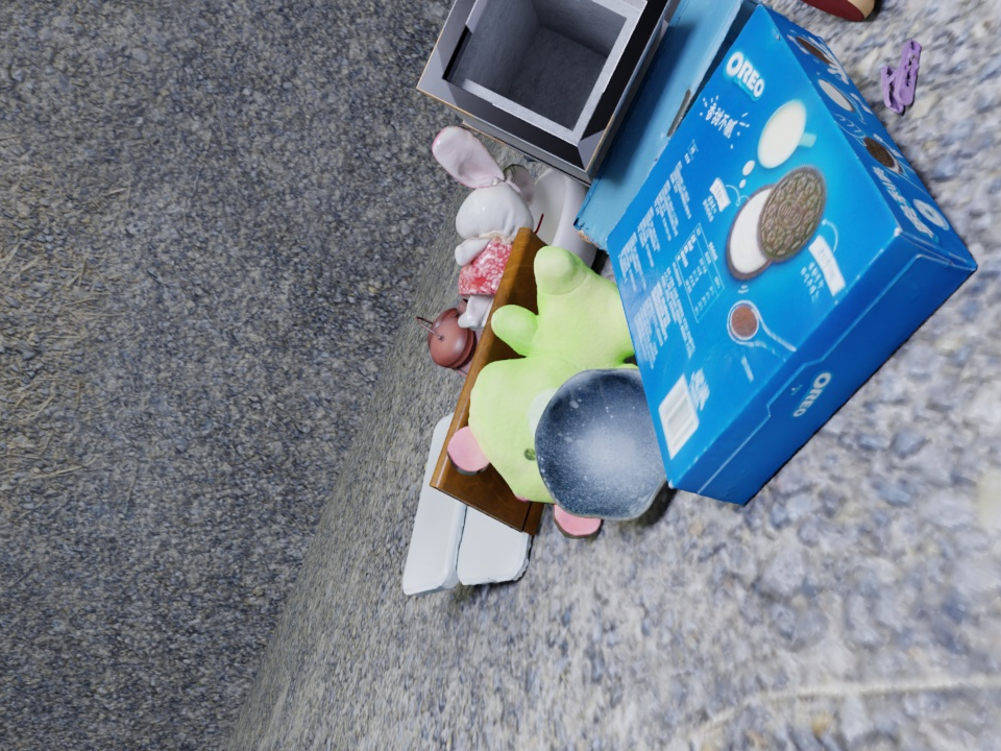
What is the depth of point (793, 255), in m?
0.54
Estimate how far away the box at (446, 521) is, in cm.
97.8
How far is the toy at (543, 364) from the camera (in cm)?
75.8
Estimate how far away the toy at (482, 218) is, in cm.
97.4
